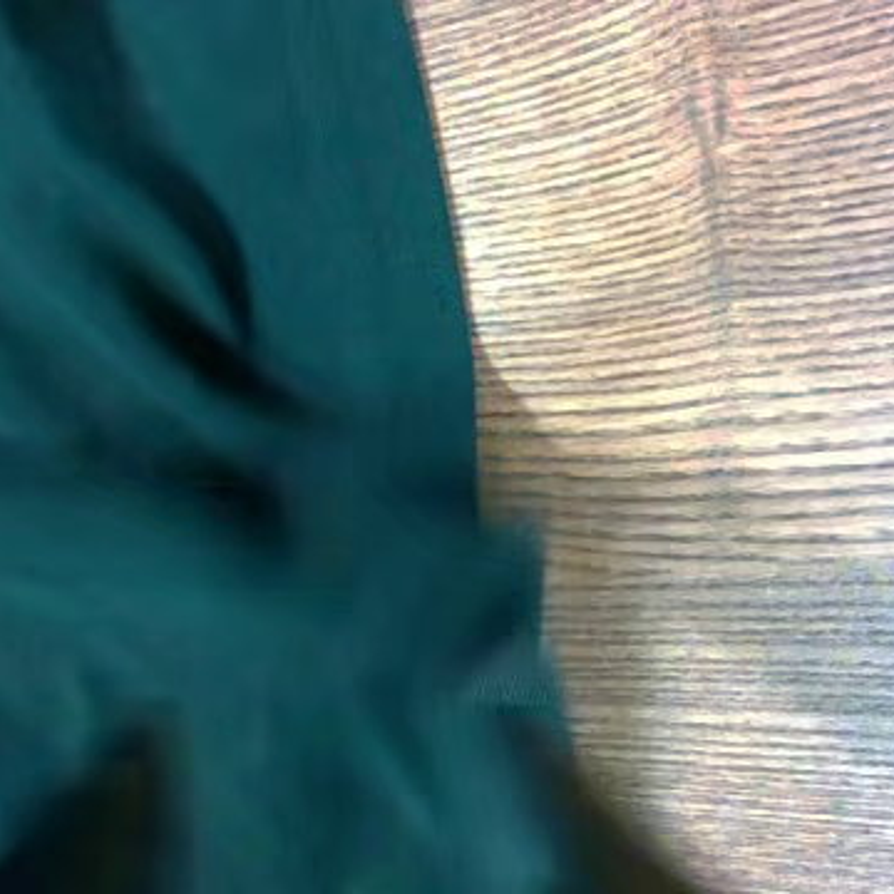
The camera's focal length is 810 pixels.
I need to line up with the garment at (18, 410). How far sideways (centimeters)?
7.9 cm left
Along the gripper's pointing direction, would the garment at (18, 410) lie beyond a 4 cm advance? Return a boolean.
true
